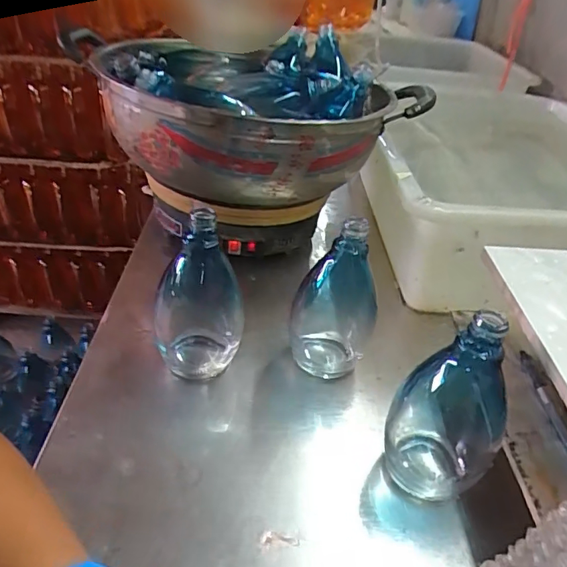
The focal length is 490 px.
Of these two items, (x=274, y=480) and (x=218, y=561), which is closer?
(x=218, y=561)

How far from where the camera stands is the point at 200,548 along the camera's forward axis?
0.301 m

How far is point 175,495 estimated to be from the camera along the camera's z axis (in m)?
0.329

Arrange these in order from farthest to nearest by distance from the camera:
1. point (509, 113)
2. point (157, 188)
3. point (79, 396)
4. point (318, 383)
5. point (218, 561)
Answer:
point (509, 113) > point (157, 188) > point (318, 383) > point (79, 396) > point (218, 561)

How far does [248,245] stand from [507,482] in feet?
1.125

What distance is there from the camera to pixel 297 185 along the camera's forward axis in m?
0.502

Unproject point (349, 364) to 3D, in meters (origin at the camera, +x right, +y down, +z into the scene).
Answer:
(0.061, 0.075, 0.451)

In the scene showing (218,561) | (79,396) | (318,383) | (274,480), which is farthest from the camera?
(318,383)

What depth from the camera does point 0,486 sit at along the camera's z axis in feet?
0.850

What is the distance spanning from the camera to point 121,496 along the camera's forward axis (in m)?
0.327

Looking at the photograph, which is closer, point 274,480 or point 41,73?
point 274,480

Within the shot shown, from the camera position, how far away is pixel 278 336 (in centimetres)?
48.0

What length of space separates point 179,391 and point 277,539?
5.91 inches

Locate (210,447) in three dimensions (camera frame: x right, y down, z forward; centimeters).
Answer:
(-5.5, 12.4, 36.7)

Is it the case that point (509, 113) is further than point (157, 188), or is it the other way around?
point (509, 113)

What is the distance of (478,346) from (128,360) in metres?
0.294

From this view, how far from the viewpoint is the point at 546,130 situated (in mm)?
766

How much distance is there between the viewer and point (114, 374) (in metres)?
0.420

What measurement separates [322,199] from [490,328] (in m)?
0.313

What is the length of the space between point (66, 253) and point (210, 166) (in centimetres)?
93.0

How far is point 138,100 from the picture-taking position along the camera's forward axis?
0.460 metres

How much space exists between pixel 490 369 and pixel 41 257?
1.219 meters

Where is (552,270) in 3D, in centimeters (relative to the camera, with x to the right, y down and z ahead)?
(21.2, -1.0, 38.2)
